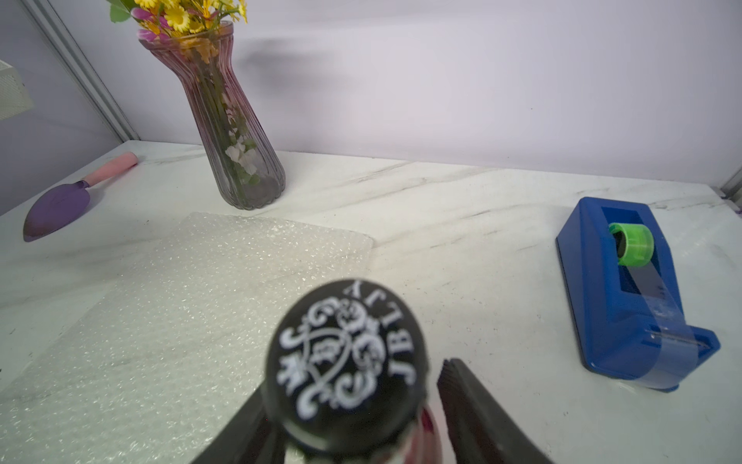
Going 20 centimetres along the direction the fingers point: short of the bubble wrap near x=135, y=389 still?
no

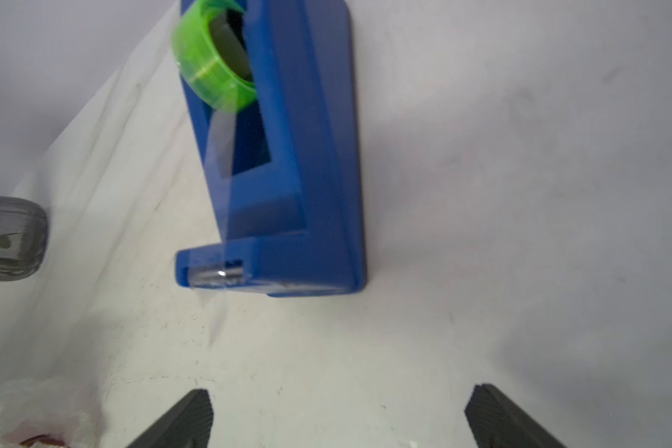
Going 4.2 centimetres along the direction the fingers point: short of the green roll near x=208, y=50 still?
yes

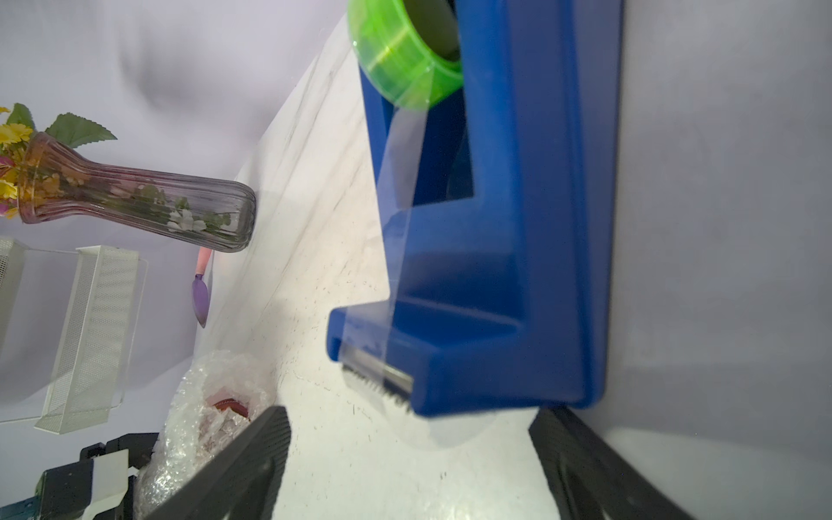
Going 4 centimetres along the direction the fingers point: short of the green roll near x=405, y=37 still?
no

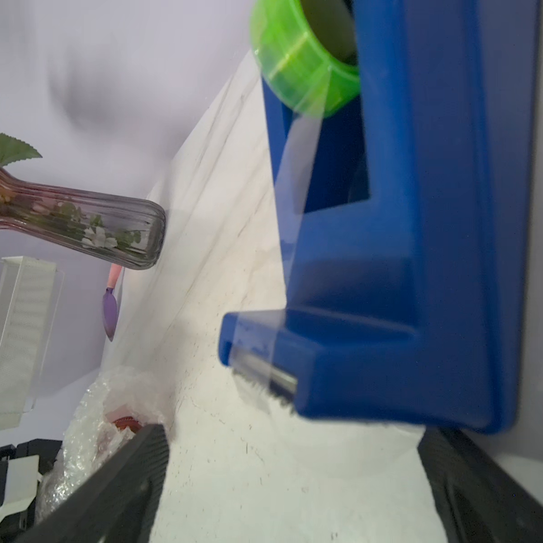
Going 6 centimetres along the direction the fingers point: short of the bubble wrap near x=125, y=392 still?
yes

